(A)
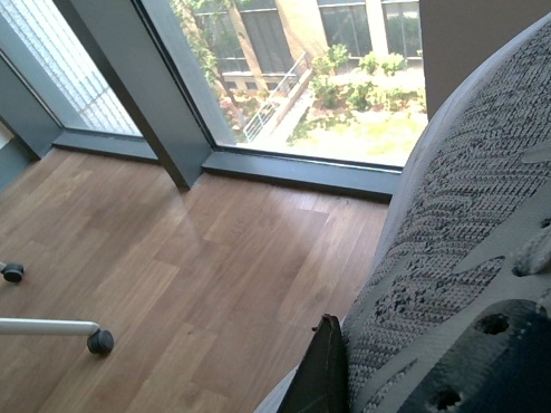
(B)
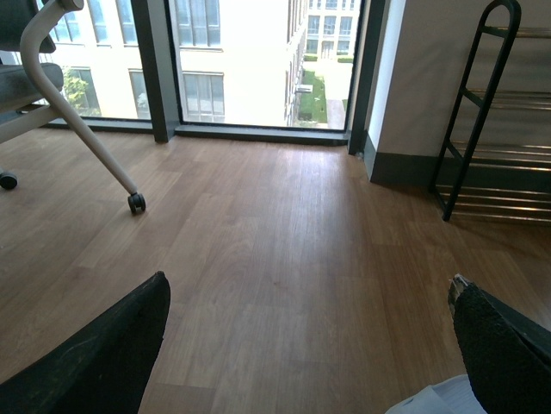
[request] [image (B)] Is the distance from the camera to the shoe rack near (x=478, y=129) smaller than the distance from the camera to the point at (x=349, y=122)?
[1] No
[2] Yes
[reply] [2] Yes
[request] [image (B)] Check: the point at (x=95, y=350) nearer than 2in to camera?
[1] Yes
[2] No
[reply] [2] No
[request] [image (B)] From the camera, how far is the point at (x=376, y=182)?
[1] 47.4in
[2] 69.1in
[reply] [1] 47.4in
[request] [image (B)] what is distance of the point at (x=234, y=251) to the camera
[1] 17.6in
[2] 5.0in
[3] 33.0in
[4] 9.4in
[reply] [3] 33.0in
